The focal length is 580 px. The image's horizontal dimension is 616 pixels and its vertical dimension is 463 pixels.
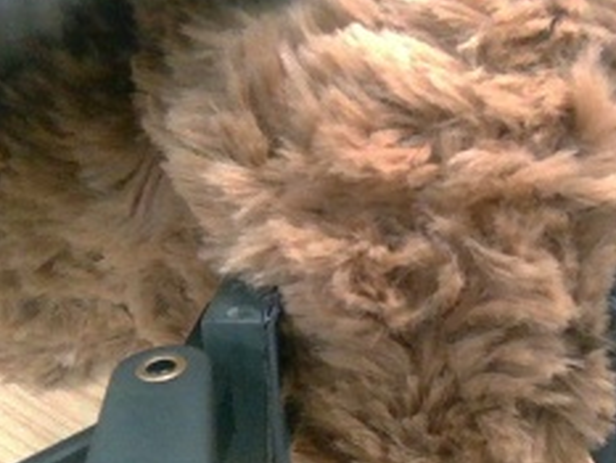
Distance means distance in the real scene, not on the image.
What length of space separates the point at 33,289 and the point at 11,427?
0.05 meters

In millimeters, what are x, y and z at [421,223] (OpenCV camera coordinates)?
(15, -1, 77)

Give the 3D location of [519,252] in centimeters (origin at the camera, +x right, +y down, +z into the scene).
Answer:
(2.8, 0.3, 7.5)

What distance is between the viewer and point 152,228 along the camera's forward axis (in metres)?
0.10

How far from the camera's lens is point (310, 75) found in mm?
80

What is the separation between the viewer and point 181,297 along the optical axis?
10.3cm

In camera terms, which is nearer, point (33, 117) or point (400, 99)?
point (400, 99)

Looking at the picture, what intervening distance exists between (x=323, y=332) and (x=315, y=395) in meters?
0.01

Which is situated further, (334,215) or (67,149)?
(67,149)

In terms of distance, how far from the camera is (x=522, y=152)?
0.07 m

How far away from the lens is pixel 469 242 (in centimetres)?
7.5

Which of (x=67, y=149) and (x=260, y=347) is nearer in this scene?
(x=260, y=347)

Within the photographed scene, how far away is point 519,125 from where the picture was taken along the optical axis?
7.4 centimetres

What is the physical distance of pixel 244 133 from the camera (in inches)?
3.25

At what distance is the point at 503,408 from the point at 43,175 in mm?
84

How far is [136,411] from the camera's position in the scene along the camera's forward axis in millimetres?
71

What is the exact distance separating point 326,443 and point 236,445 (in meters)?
0.01

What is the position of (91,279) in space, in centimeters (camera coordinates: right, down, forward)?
(-4.0, 0.9, 11.2)

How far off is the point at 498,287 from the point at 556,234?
11mm

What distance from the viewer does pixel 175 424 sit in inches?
2.69

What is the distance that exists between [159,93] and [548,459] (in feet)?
0.26
